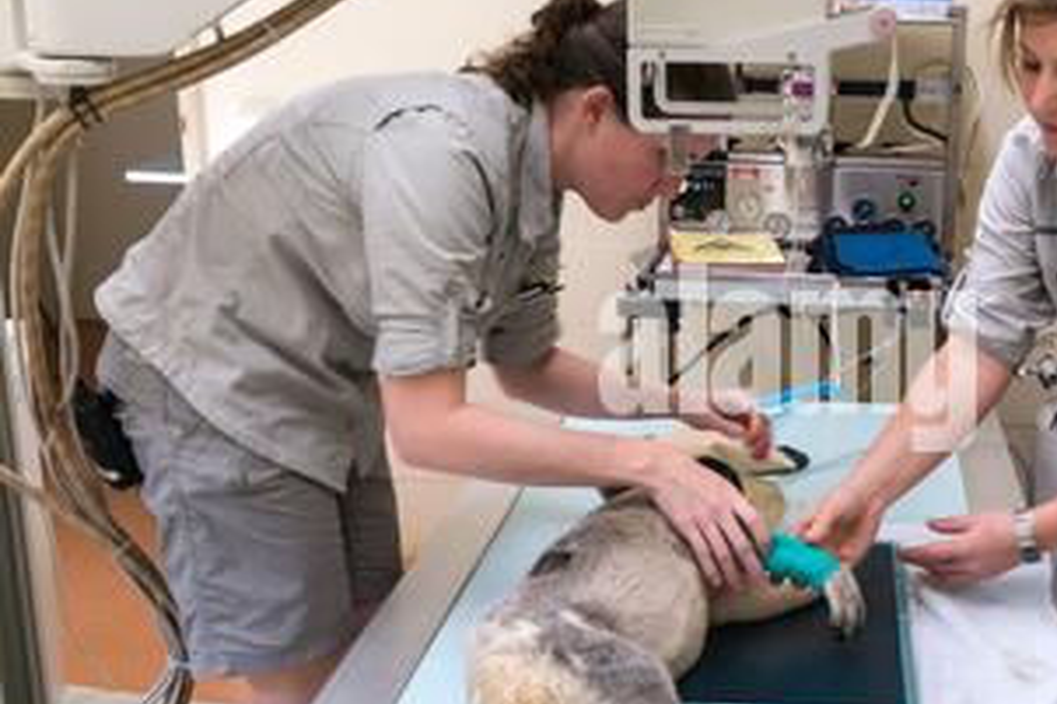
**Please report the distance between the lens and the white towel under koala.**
8.2 ft

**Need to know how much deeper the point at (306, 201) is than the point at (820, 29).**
1.4 ft

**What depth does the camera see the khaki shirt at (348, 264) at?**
8.7 ft

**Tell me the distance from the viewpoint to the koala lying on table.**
7.7 ft

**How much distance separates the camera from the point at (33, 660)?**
10.5 ft

